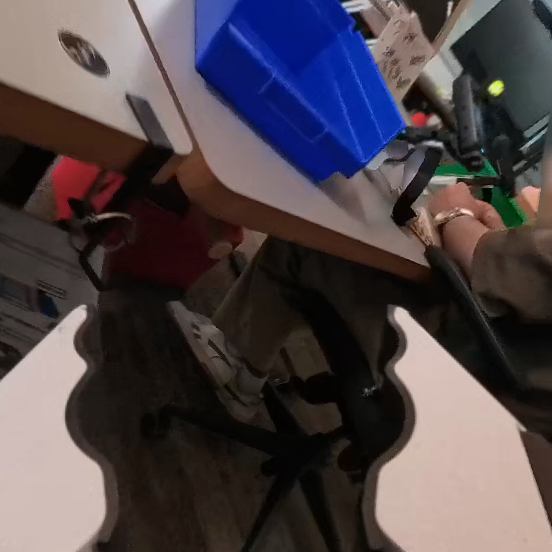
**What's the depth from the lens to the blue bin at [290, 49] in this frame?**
76.7 cm

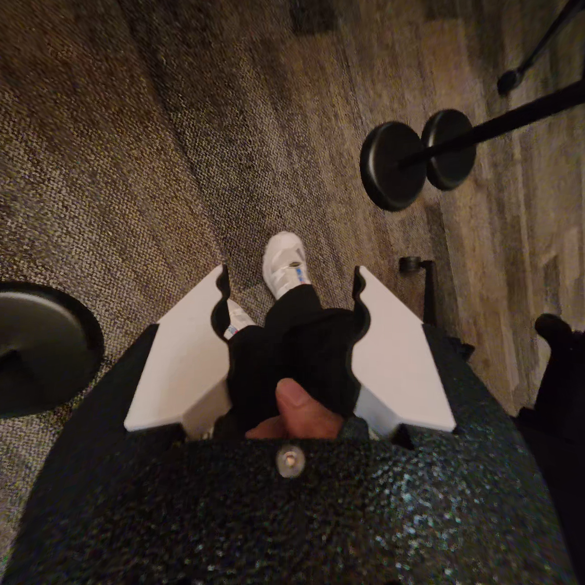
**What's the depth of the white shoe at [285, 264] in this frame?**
56.1 cm

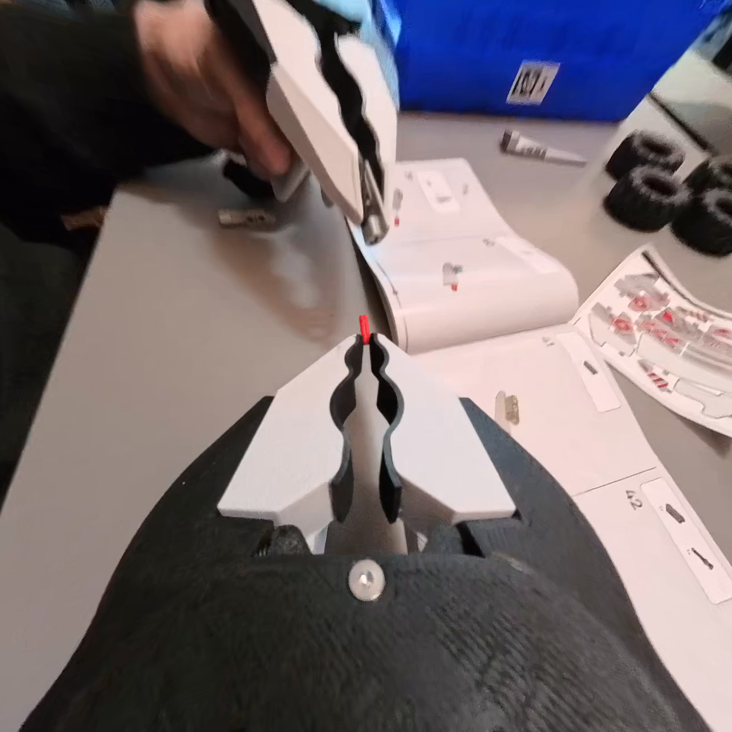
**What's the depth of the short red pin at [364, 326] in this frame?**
14.9 cm

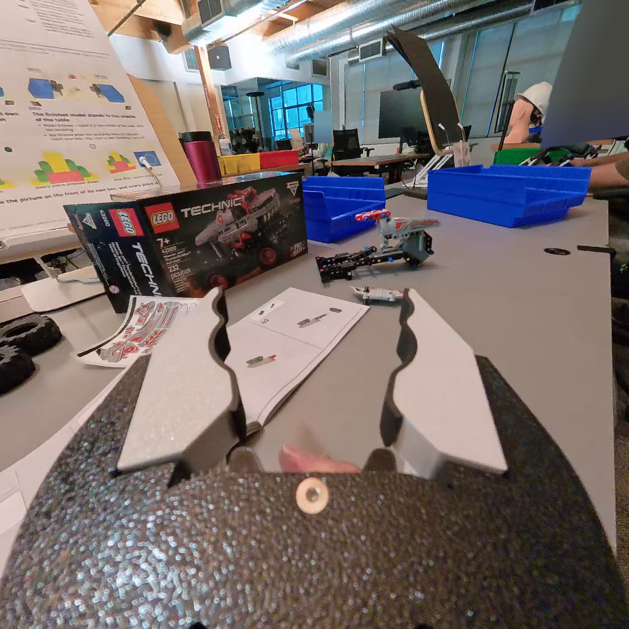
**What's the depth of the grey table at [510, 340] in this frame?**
26.2 cm

